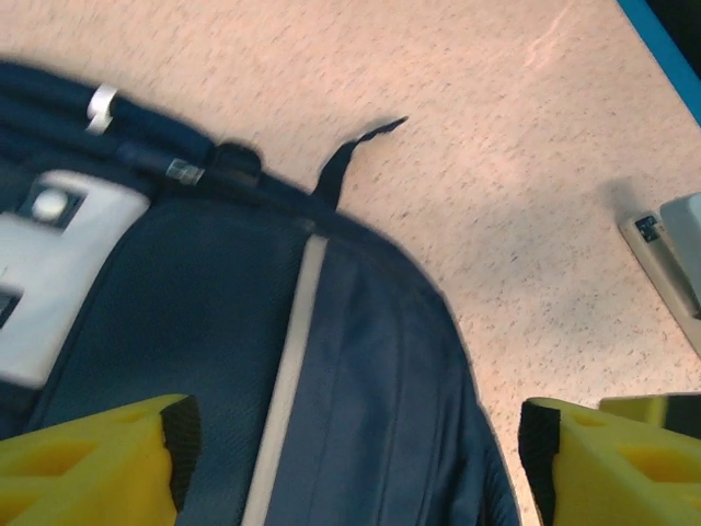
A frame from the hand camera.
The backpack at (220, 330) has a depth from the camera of 21.0 centimeters.
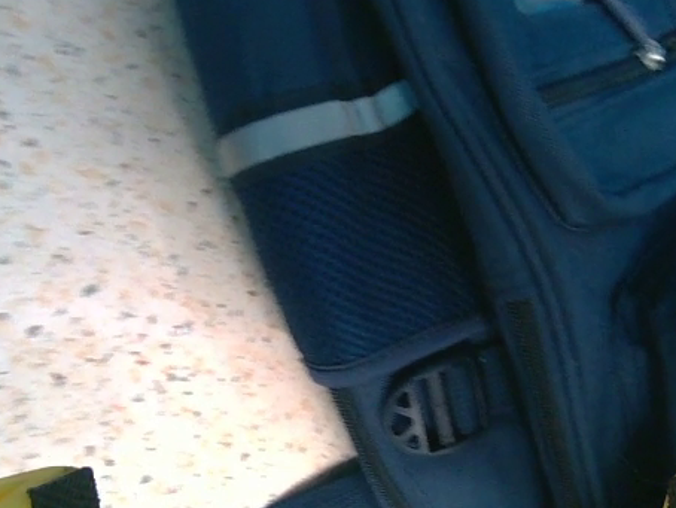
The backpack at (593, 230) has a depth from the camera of 18.2 centimeters.
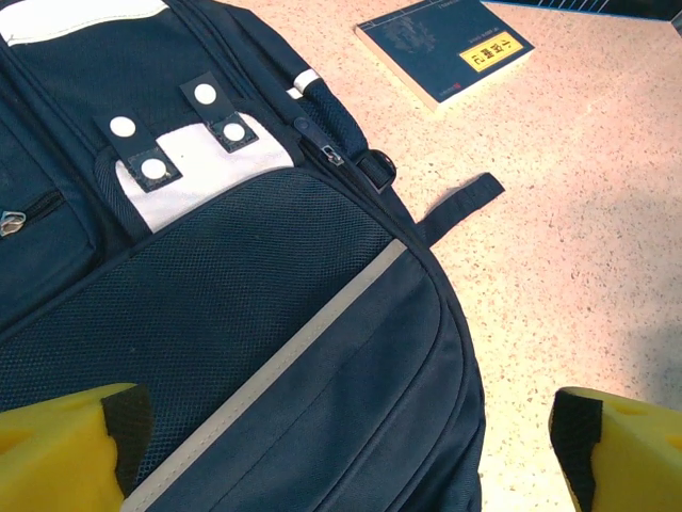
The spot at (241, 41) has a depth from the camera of 32.2 centimeters.
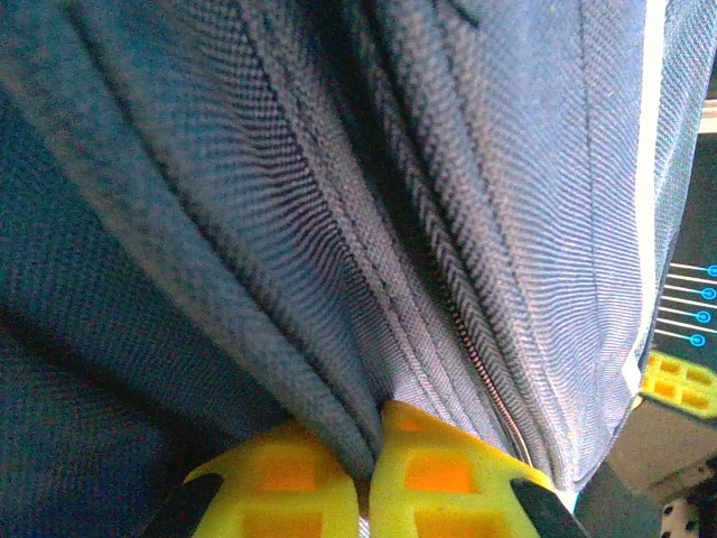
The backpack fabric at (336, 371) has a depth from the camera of 6.9 centimeters.
